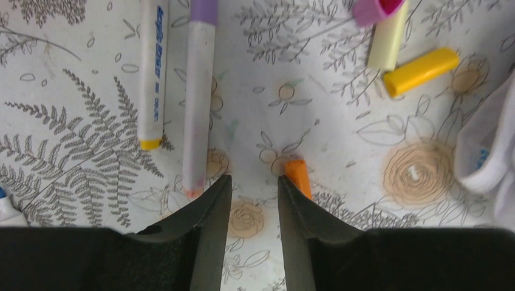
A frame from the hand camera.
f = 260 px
Q1. From the fingertips, how far forward (along the gripper axis) is the pink cap seen at <369, 12>, in centimeters?
A1. roughly 3.1 cm

Q2. The pink cap seen at <369, 12> is to the right of the end effector, true? Return a boolean.
A2. true

Q3. Distance between end-effector fingertips and the orange cap seen at <296, 168>, in centimeters?
A3. roughly 2.5 cm

